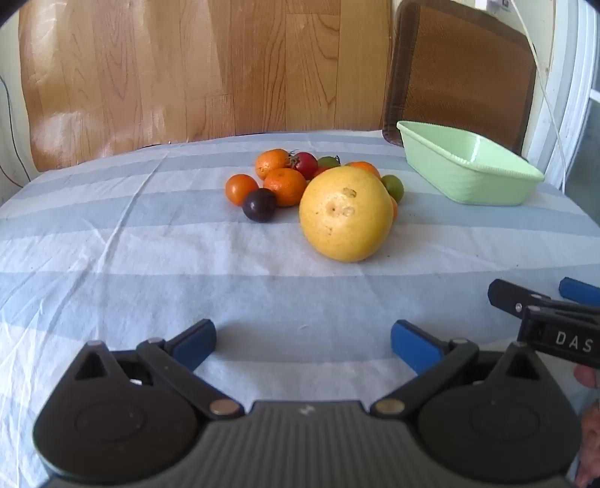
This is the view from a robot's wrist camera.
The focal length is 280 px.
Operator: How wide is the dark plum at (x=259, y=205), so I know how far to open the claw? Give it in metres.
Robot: 0.027m
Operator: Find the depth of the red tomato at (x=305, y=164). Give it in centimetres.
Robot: 25.6cm
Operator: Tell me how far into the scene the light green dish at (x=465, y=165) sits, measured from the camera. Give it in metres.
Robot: 0.230m
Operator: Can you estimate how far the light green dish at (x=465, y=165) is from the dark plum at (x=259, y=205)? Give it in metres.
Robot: 0.198m
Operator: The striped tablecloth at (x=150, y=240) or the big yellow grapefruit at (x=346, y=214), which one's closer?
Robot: The big yellow grapefruit
